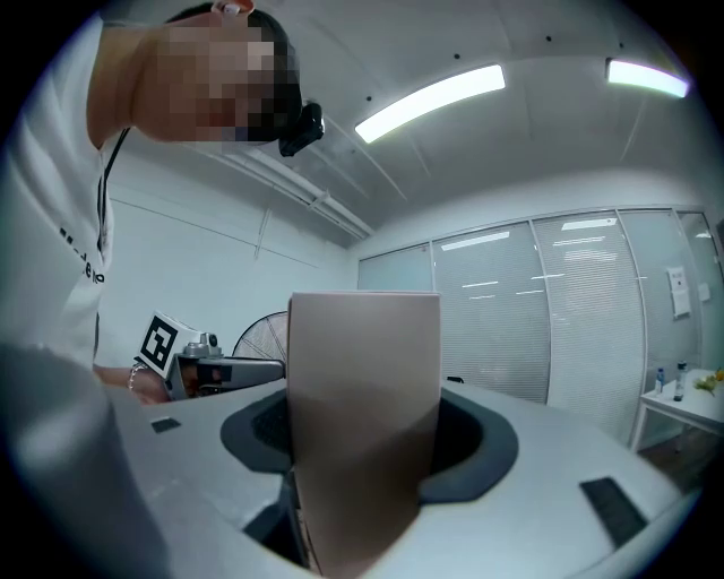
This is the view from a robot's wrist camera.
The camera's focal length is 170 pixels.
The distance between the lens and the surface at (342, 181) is 2.42m.
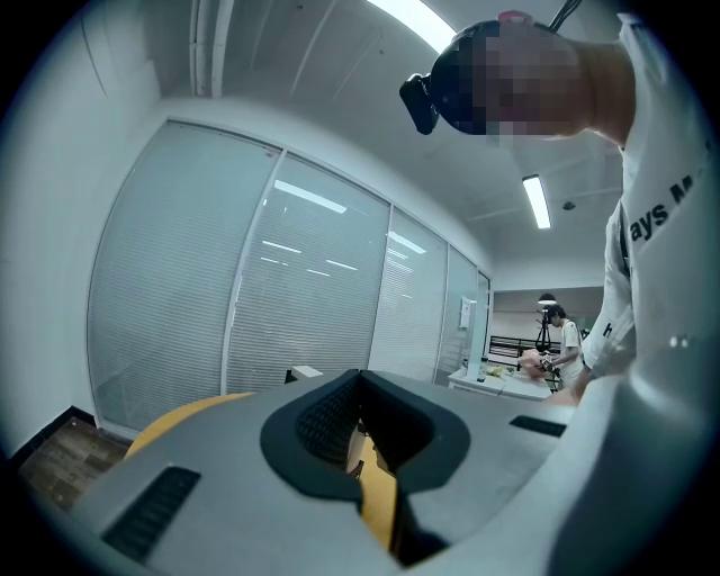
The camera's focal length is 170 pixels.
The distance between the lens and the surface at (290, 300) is 1.10m.
